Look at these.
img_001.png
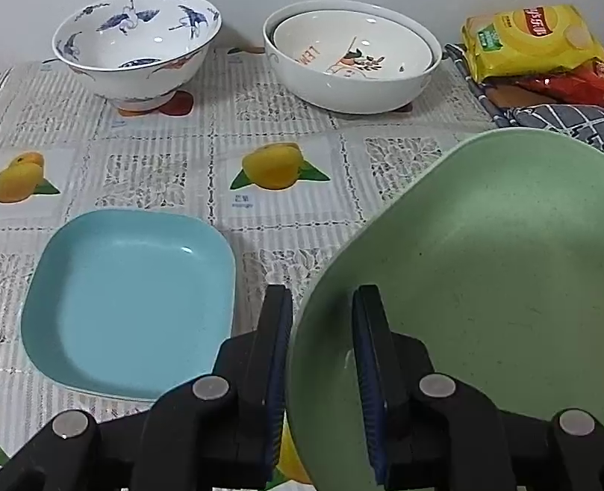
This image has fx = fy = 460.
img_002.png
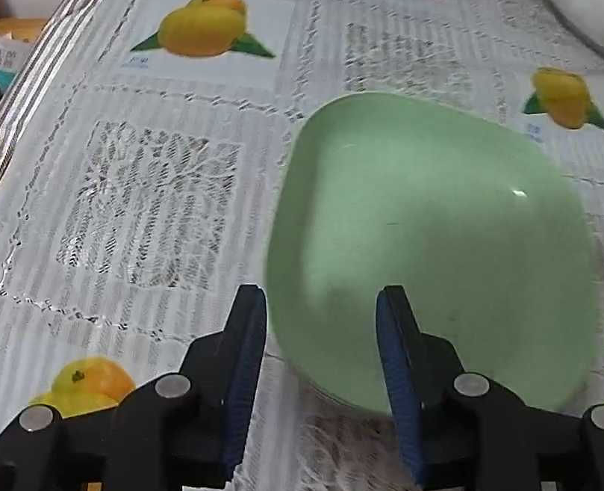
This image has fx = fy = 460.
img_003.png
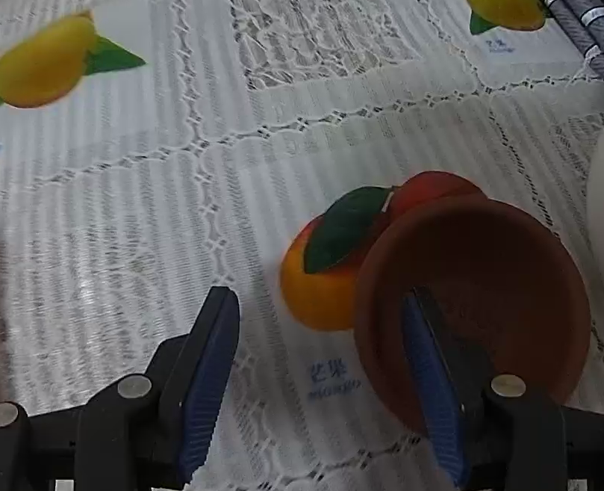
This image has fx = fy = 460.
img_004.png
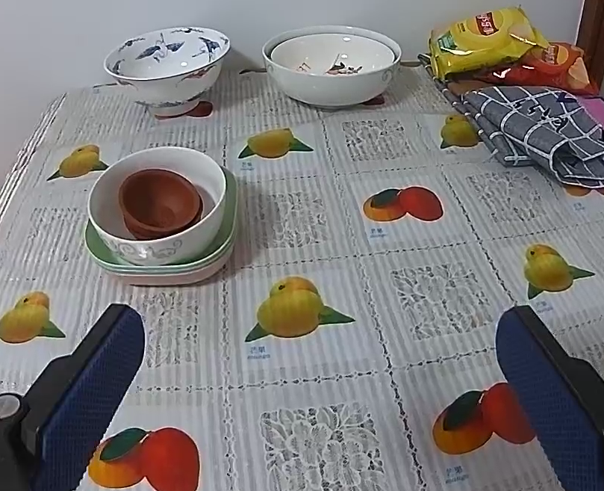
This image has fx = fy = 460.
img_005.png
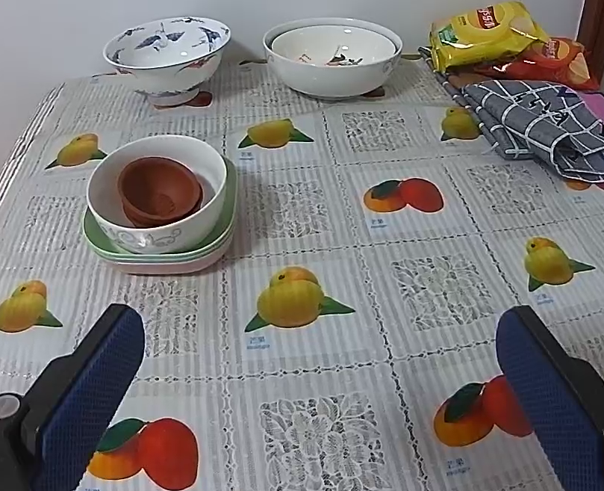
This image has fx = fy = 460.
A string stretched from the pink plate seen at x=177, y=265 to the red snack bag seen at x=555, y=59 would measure sixty-two centimetres.
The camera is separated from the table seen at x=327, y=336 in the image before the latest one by thirty-seven centimetres.
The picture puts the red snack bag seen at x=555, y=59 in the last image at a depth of sixty centimetres.
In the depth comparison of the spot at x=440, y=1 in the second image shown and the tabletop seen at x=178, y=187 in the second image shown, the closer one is the tabletop seen at x=178, y=187 in the second image shown.
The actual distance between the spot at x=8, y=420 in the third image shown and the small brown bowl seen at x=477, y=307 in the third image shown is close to thirteen centimetres.
